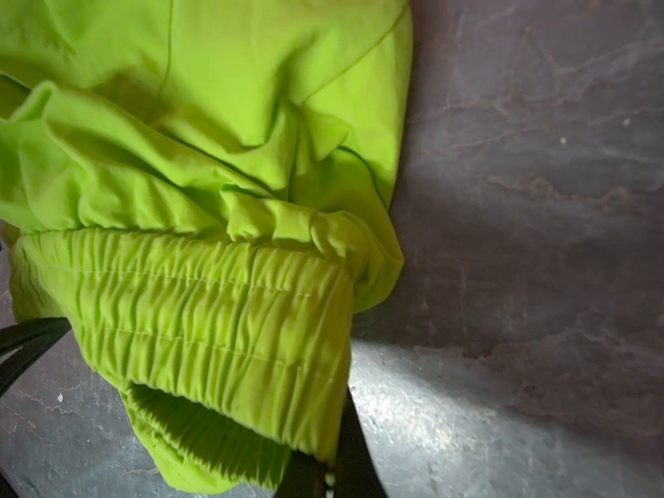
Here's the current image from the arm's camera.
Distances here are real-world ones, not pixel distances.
Find the distance between the spot at (x=293, y=474) and the spot at (x=221, y=97). Use a full sentence.
The spot at (x=293, y=474) and the spot at (x=221, y=97) sit about 12.6 centimeters from each other.

The spot at (x=150, y=174) is how far from the camera? Use a full sentence.
From where the picture was taken, the spot at (x=150, y=174) is about 10.9 centimeters away.

Give the 3D distance separating the spot at (x=614, y=448) and the spot at (x=150, y=174). Use a full sentence.
The segment joining the spot at (x=614, y=448) and the spot at (x=150, y=174) has a length of 19.7 centimeters.

Can you tell me whether the spot at (x=293, y=474) or the spot at (x=614, y=448) is closer to the camera? Use a full sentence.
Of the spot at (x=293, y=474) and the spot at (x=614, y=448), the camera is closer to the spot at (x=293, y=474).

